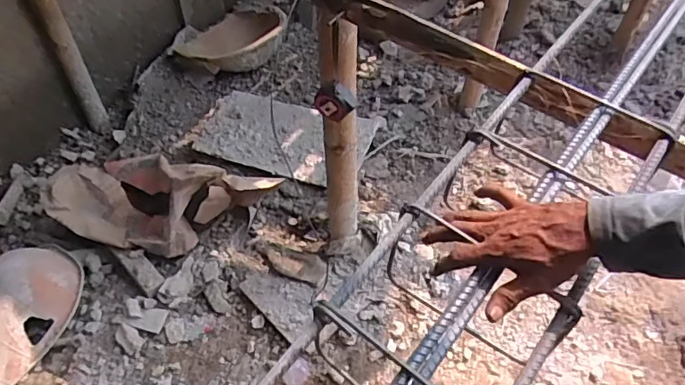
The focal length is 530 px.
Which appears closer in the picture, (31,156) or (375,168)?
(375,168)

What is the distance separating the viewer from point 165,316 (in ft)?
4.902

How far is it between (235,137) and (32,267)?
738 millimetres

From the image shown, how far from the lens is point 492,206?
1551mm

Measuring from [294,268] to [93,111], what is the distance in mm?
1256

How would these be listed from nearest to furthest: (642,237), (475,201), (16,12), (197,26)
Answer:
1. (642,237)
2. (475,201)
3. (16,12)
4. (197,26)

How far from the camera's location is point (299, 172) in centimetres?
172.2

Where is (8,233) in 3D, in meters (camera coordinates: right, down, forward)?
(-1.150, 0.140, 1.814)

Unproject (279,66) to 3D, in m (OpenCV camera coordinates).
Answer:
(-0.259, -0.520, 2.171)

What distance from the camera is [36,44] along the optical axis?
1.903m

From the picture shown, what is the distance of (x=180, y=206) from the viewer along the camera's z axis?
1546 mm

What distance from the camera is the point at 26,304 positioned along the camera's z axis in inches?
57.64

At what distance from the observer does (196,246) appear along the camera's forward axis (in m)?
1.666

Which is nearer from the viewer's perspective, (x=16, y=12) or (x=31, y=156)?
(x=16, y=12)

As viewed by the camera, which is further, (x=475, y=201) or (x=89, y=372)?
(x=475, y=201)

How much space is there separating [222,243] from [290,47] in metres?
0.988

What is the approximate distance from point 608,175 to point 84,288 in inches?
63.89

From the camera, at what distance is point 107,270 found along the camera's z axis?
5.458 ft

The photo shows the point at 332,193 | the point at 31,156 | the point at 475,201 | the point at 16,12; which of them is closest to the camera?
the point at 332,193

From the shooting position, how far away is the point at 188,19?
8.044ft

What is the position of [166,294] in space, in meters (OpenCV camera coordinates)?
(-0.507, 0.294, 1.516)

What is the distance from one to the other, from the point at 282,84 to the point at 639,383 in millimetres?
1544

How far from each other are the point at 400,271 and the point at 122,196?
93.4cm
